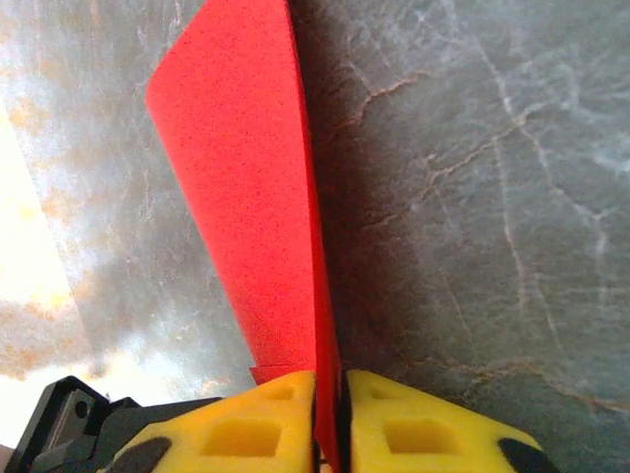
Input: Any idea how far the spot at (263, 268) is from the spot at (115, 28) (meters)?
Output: 0.117 m
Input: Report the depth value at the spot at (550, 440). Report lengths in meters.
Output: 0.069 m
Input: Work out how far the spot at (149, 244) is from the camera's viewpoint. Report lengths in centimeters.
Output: 22.7 cm
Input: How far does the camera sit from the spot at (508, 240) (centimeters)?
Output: 6.4 cm
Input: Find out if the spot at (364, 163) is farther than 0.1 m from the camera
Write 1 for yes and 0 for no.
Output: 0
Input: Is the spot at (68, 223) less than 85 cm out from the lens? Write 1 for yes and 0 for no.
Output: 1
